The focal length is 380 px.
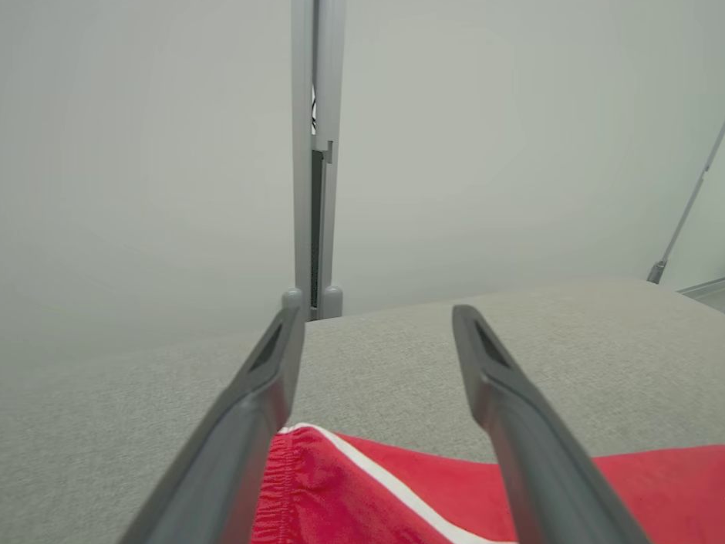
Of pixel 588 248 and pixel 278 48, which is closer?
pixel 278 48

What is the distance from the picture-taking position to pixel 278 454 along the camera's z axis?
0.605 feet

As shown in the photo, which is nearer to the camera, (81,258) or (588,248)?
(81,258)

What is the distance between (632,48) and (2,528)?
1.075 meters

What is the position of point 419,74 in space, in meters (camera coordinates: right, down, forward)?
(0.093, -0.317, 0.612)

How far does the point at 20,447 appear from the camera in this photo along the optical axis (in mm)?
243

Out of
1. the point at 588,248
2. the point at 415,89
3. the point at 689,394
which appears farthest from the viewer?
the point at 588,248

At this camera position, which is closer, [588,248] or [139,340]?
[139,340]

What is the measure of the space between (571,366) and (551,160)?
58.2 centimetres

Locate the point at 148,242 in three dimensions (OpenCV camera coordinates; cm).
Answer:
(-32.2, -4.4, 59.0)

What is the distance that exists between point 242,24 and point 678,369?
2.155ft

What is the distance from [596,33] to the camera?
26.78 inches

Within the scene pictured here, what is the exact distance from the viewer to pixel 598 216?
2.964 feet

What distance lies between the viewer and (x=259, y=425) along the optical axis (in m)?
0.075

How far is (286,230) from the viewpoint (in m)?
0.661

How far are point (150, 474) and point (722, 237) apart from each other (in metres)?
1.607

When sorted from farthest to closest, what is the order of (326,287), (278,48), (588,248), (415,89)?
(588,248) → (326,287) → (415,89) → (278,48)

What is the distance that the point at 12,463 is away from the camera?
0.231m

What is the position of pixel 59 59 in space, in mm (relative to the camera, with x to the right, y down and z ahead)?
(-360, -253, 465)

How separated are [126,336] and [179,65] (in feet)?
1.390

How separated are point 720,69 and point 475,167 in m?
0.701

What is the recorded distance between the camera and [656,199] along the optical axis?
95.3 centimetres

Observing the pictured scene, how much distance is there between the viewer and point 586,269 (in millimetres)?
982
